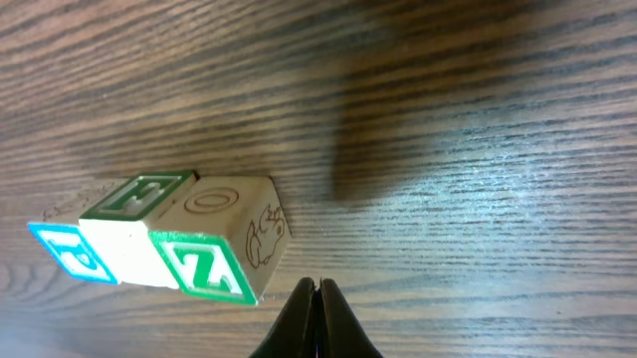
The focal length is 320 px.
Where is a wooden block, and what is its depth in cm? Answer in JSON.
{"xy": [220, 235], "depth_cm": 8.8}
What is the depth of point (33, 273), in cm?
22.2
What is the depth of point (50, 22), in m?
0.10
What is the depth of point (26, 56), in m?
0.11
